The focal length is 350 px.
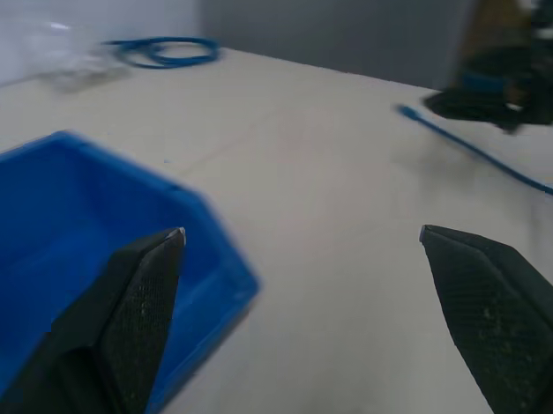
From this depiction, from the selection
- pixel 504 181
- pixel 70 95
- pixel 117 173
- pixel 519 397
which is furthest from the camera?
pixel 70 95

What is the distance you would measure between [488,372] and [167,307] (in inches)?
2.89

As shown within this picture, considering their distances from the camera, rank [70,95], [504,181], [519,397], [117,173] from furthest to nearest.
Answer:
1. [70,95]
2. [504,181]
3. [117,173]
4. [519,397]

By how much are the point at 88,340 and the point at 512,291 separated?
0.075 metres

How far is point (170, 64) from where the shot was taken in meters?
0.623

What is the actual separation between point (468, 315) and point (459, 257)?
0.013 metres

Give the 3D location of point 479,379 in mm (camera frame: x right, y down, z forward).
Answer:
(44, 38, 75)

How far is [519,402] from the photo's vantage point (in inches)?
2.47

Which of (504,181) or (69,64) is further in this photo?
(69,64)

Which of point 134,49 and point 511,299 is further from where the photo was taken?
point 134,49

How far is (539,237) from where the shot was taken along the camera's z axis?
283 millimetres

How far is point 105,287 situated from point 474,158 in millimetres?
404

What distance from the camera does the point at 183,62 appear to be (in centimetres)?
63.4

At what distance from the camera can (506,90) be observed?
274 millimetres

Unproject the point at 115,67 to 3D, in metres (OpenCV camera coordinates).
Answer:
(-0.271, -0.235, 0.578)

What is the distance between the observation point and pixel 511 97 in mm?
274

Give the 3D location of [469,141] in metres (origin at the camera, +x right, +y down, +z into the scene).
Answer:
(0.226, -0.077, 0.404)

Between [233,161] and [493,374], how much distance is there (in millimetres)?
329

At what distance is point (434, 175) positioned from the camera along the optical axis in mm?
354

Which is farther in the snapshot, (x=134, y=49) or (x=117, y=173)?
(x=134, y=49)

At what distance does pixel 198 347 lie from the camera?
165 mm

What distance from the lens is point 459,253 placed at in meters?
0.082
